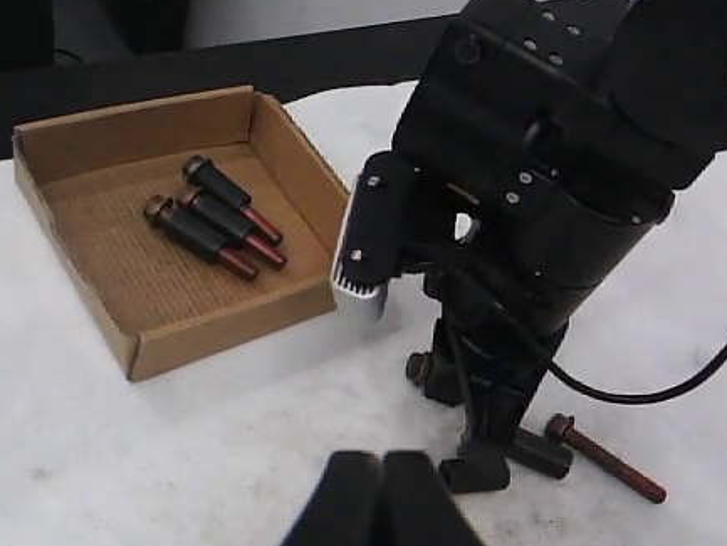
Euclidean the spot at (714, 451)–the cardboard box at (235, 325):
30.0cm
the spot at (524, 246) depth value:
33.6cm
viewer distance to the spot at (484, 420):
40.2cm
camera-to-spot at (714, 451) distance:
50.5cm
